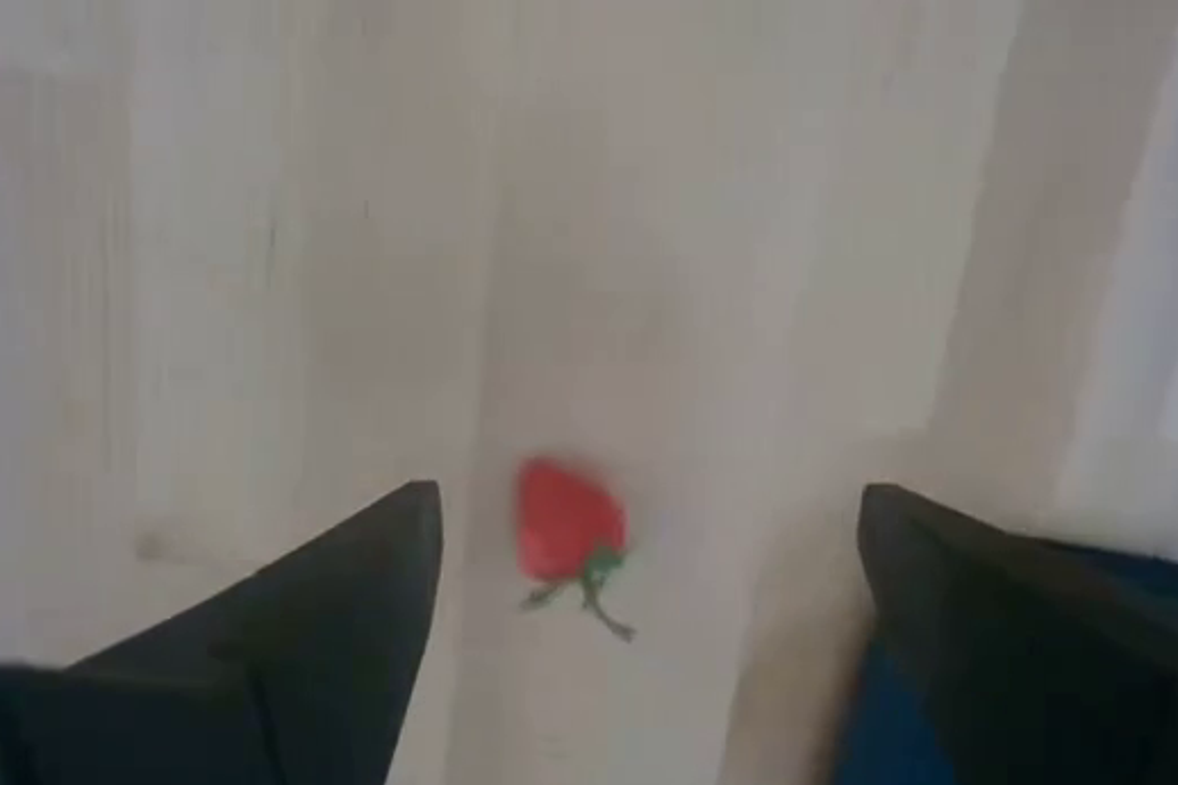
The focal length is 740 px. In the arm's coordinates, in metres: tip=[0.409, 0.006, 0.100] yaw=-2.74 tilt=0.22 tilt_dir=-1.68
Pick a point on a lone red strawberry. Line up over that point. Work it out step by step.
Lone red strawberry: pixel (565, 522)
Where the gripper would land: (562, 410)
Gap right in the image ≈ -0.001 m
Gap up in the image ≈ -0.027 m
Image right, in the arm's axes = (cos(yaw), sin(yaw)) = (cos(-2.74), sin(-2.74)) = (-0.920, -0.391)
Image up, in the arm's axes = (-sin(yaw), cos(yaw)) = (0.391, -0.920)
Move = gap right * image right + gap up * image up = -0.001 * (-0.920, -0.391) + (-0.027) * (0.391, -0.920) = (-0.010, 0.025) m
Goal = tip + move = (0.409, 0.006) + (-0.010, 0.025) = (0.399, 0.031) m
Length of the move = sqrt((-0.010)^2 + 0.025^2) = 0.027 m
Lined up to begin with (within 0.02 m)? 0.027 >= 0.02, so no
